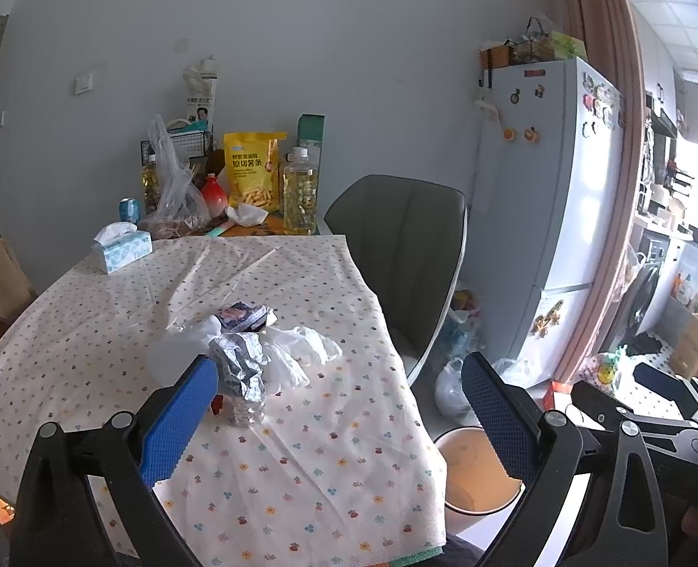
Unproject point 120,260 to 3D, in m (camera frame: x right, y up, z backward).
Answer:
(-0.504, 0.046, -0.535)

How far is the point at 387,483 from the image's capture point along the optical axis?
22.7 centimetres

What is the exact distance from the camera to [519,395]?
0.268ft

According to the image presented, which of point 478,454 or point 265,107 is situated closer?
point 478,454

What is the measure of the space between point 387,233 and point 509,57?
94.4 centimetres

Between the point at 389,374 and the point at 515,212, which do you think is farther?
the point at 515,212

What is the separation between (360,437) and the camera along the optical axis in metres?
0.273

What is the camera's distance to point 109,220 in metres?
1.018

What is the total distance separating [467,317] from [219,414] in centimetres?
112.3

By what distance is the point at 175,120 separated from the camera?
868 millimetres

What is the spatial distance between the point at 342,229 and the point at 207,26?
0.985m

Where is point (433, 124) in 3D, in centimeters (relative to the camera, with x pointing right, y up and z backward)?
(36.4, 66.9, -113.2)

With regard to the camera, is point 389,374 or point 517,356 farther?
point 517,356

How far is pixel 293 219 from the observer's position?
784 mm

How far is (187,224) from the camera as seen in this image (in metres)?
0.746

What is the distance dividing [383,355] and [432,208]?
1.988 feet

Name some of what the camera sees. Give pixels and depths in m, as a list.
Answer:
- crumpled foil wrapper (241,375): 0.248 m
- yellow snack bag (251,172): 0.901 m
- oil bottle (299,192): 0.750 m
- grey chair (402,251): 0.931 m
- tissue box (123,251): 0.537 m
- scrunched printed packet (244,318): 0.397 m

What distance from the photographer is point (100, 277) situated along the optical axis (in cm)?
49.6
